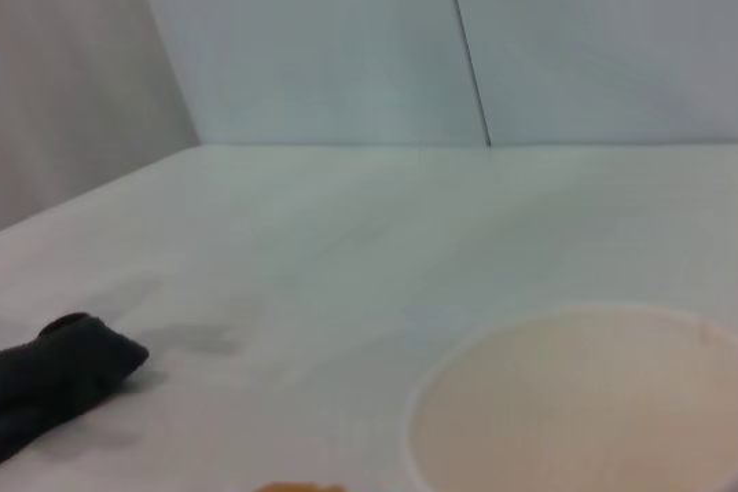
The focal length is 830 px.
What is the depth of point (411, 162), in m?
0.627
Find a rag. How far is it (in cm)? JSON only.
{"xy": [39, 382], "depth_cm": 37.2}
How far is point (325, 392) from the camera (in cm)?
34.8
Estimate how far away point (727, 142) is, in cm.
49.1
